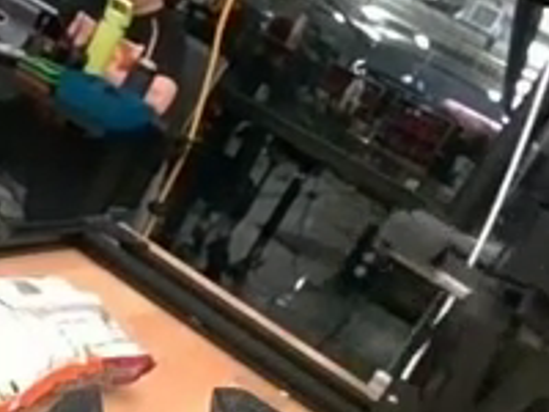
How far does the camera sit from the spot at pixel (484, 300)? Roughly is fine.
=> 50 cm
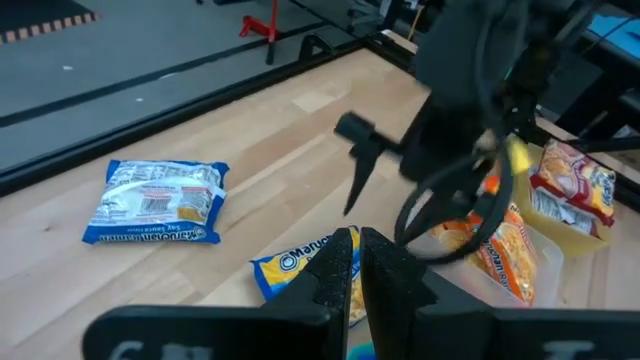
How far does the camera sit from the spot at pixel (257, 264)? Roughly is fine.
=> 34 cm
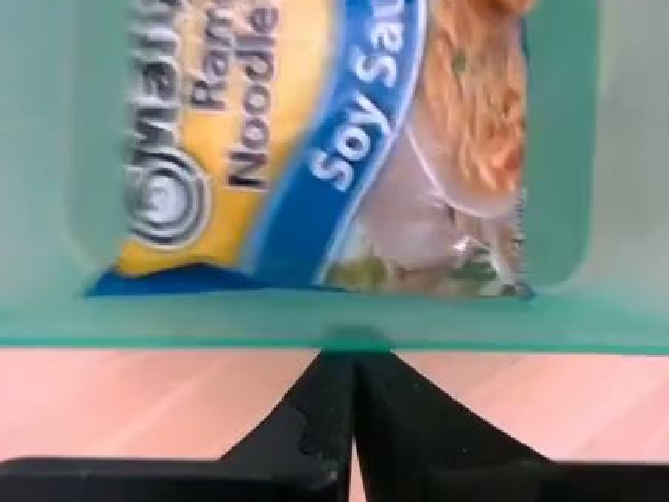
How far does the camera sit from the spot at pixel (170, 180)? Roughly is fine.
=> 11 cm
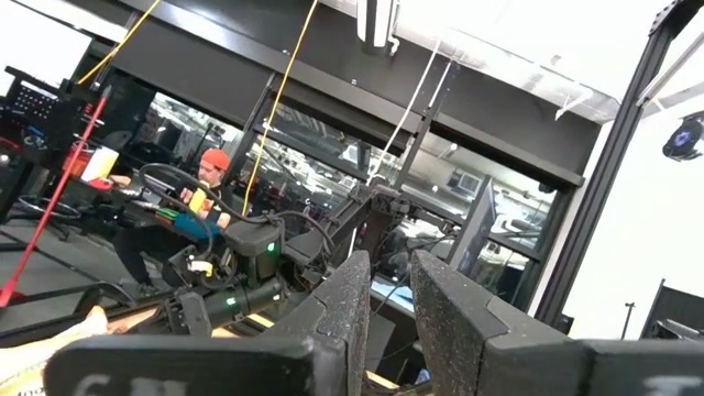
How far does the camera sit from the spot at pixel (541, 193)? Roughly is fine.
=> 372 cm
